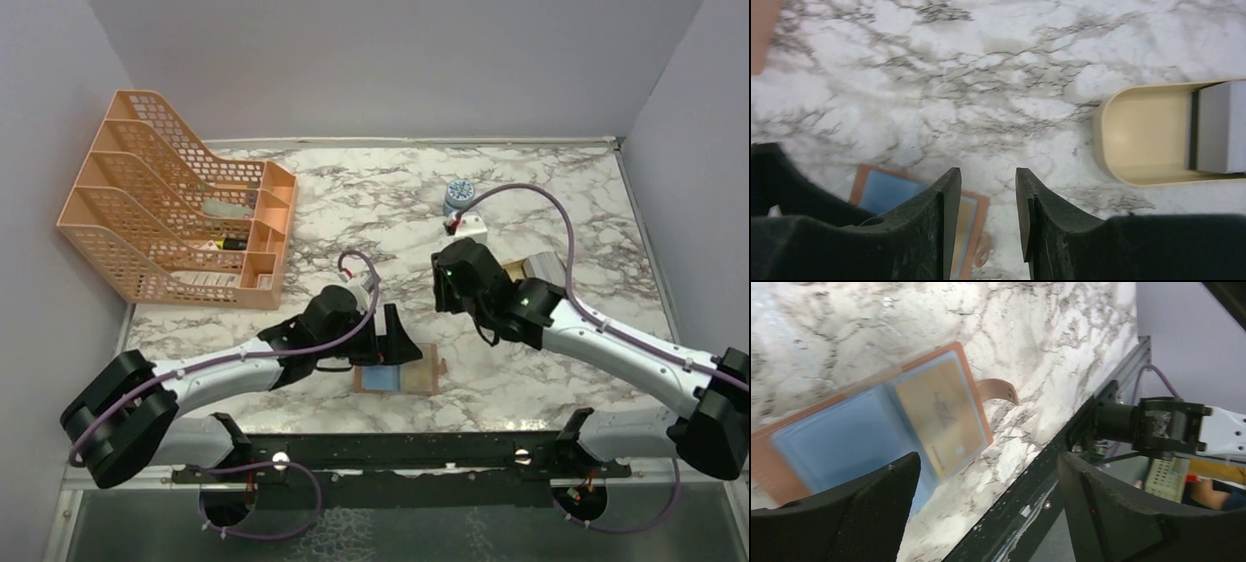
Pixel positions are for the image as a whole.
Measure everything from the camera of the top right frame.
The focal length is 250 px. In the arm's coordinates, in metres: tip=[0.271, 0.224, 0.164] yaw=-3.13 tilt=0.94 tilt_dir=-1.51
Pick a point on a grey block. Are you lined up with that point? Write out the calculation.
Grey block: at (1221, 125)
Where the gripper would land if it went straight down: (1002, 165)
Gap right in the image ≈ 0.213 m
Gap up in the image ≈ 0.039 m
Image right, in the arm's axes = (cos(yaw), sin(yaw)) = (cos(-3.13), sin(-3.13)) = (-1.000, -0.012)
Image up, in the arm's axes = (-sin(yaw), cos(yaw)) = (0.012, -1.000)
Move = gap right * image right + gap up * image up = 0.213 * (-1.000, -0.012) + 0.039 * (0.012, -1.000) = (-0.213, -0.042) m
New position = tip + move = (0.271, 0.224) + (-0.213, -0.042) = (0.058, 0.182) m
Distance to move = sqrt((-0.213)^2 + (-0.042)^2) = 0.217 m
Lined up (within 0.02 m)? 0.217 >= 0.02, so no
